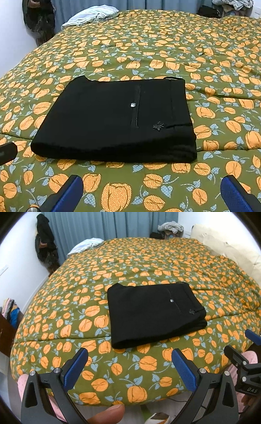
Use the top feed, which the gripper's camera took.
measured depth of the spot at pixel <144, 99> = 33.6 cm
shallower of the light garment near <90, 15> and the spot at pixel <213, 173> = the spot at pixel <213, 173>
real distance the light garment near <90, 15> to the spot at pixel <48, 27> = 134.7 cm
